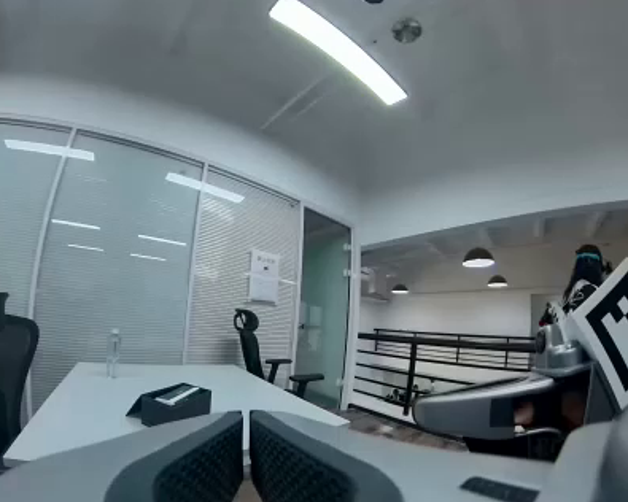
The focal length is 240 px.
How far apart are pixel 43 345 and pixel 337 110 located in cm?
368.3

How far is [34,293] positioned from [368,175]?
3.88 m

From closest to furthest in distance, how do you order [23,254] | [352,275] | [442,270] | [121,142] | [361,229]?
[23,254]
[121,142]
[352,275]
[361,229]
[442,270]

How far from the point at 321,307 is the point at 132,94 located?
114.59 inches

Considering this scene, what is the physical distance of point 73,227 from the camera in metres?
1.09

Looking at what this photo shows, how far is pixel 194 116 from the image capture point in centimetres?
195.2

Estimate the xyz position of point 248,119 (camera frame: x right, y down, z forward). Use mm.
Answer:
(-609, -1404, 2386)

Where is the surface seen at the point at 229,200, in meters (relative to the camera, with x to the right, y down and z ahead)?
(-0.718, -0.461, 2.034)

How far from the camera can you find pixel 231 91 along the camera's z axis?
90.36 inches

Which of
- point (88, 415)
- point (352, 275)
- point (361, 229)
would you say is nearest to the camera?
point (88, 415)

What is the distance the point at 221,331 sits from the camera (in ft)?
5.64

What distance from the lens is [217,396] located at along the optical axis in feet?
2.65

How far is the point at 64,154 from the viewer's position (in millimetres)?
1098

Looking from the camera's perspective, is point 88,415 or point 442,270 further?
point 442,270

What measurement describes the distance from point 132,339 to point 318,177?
2.62 m

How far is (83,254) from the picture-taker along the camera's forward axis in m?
1.10

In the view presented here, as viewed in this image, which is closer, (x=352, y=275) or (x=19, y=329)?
(x=19, y=329)

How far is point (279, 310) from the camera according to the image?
2.17m

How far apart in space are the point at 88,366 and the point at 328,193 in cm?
292.6

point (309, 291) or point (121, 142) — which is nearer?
point (121, 142)

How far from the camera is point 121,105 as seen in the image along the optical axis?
1.48 metres

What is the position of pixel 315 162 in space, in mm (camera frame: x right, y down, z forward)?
(46, -1080, 2996)

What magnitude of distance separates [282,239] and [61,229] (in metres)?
1.87
